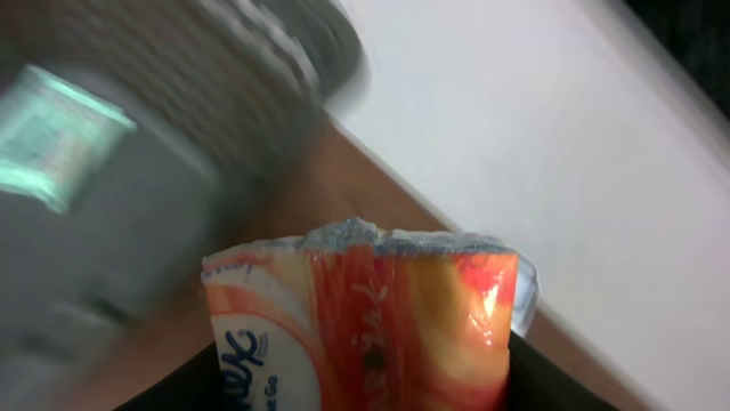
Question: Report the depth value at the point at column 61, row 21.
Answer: 34.1 centimeters

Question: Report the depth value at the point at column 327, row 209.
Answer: 57.1 centimeters

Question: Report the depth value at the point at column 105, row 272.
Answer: 35.0 centimeters

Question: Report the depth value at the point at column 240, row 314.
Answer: 6.7 centimeters

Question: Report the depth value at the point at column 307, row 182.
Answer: 57.2 centimeters

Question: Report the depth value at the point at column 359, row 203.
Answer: 61.1 centimeters

